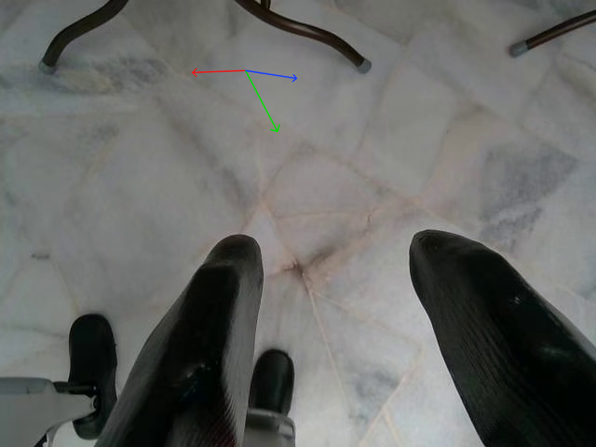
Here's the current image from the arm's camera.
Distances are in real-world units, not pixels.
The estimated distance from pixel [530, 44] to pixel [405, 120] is 32.1 cm.
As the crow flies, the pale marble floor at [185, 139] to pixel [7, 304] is 41.9 cm.
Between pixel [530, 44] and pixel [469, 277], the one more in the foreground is pixel [469, 277].
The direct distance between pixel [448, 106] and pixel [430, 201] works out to 20.3 cm.
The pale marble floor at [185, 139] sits 71.1 cm from the camera.
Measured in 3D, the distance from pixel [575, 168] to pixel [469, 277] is 84.3 cm.
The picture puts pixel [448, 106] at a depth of 74.8 cm.
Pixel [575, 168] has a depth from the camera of 73.2 cm.
